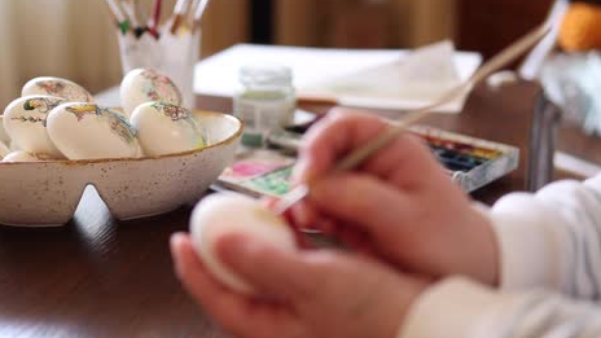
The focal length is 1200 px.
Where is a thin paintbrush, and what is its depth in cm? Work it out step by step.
Position in the image: (422, 113)
Edges: (275, 209), (549, 27)
Span in pixels = √((549 − 275)² + (209 − 27)²) = 329 px
Actual span ≈ 16.2 cm
Depth = focal length × actual span / span in pixels = 1200 × 16.2 / 329 = 59.1 cm
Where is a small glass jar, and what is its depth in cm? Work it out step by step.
Position in the image: (264, 102)
Edges: (254, 146), (272, 66)
Span in pixels = √((272 − 254)² + (146 − 66)²) = 82 px
Actual span ≈ 6.6 cm
Depth = focal length × actual span / span in pixels = 1200 × 6.6 / 82 = 96.6 cm
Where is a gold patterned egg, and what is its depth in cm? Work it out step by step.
Position in the image: (91, 132)
Edges: (47, 121), (139, 144)
Span in pixels = √((139 − 47)² + (144 − 121)²) = 95 px
Actual span ≈ 5.7 cm
Depth = focal length × actual span / span in pixels = 1200 × 5.7 / 95 = 72.0 cm
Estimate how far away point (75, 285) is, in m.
0.667
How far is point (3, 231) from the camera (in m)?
0.732
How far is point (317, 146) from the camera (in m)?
0.573
